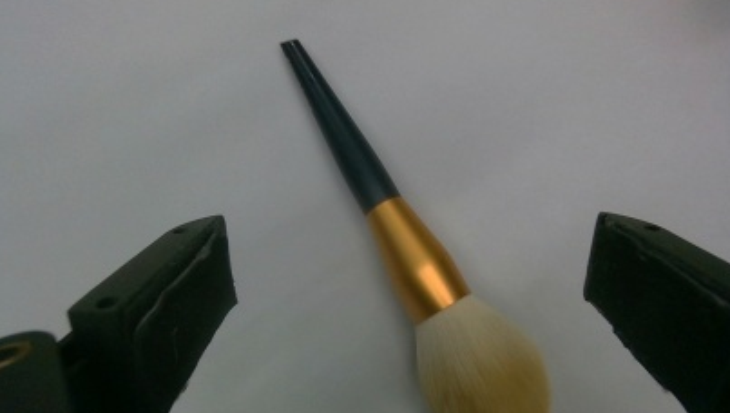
By what amount is the surface at x=53, y=236 deeper than the surface at x=504, y=337?
A. 4.4 cm
B. 11.7 cm
C. 7.2 cm
D. 2.7 cm
A. 4.4 cm
i need the depth for the surface at x=245, y=118
A. 18.2 cm
B. 30.8 cm
A. 18.2 cm
camera to the surface at x=111, y=259 distance pls
A. 16.6 cm
B. 27.5 cm
A. 16.6 cm
The surface at x=218, y=24 closer than 40 cm to the lens?
A. Yes
B. No
A. Yes
